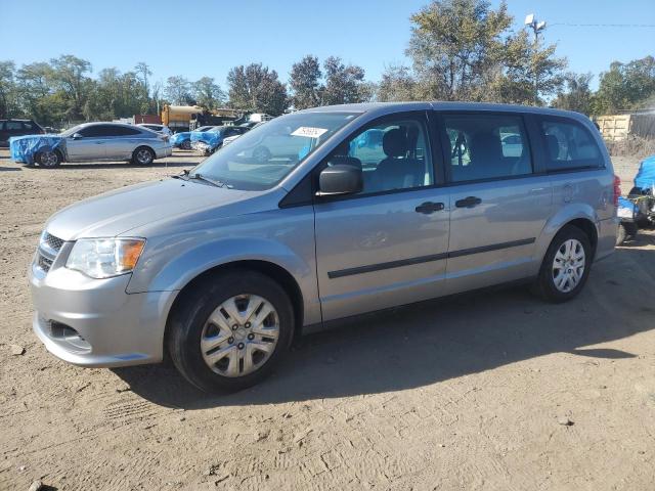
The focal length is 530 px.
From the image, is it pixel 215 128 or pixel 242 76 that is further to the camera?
pixel 242 76

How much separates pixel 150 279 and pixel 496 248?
272 cm

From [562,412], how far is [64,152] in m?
18.0

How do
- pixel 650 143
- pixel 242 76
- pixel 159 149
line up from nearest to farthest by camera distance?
pixel 159 149 < pixel 650 143 < pixel 242 76

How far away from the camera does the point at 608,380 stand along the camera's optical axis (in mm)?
3537

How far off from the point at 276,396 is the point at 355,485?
917 millimetres

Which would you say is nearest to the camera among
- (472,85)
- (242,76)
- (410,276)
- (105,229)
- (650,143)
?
(105,229)

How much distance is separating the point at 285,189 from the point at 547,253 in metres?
2.63

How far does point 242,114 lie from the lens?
149 feet

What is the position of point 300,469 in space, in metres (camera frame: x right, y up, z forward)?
(-0.13, -1.10, 2.61)

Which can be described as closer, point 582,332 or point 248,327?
point 248,327

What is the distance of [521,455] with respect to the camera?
2.72m

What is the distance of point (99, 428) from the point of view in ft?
9.61

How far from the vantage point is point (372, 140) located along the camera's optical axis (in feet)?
12.5

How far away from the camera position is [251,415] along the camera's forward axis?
3061mm

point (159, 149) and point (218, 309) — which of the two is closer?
point (218, 309)

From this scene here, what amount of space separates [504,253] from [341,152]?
67.5 inches

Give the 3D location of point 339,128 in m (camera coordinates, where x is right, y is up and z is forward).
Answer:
(0.08, 0.82, 3.71)

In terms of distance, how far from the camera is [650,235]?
788 cm

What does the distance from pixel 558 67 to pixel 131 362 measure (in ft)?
106

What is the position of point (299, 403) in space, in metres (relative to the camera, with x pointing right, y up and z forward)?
(-0.17, -0.95, 3.19)

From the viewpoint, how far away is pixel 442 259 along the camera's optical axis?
400 centimetres

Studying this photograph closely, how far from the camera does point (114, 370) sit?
11.7 feet
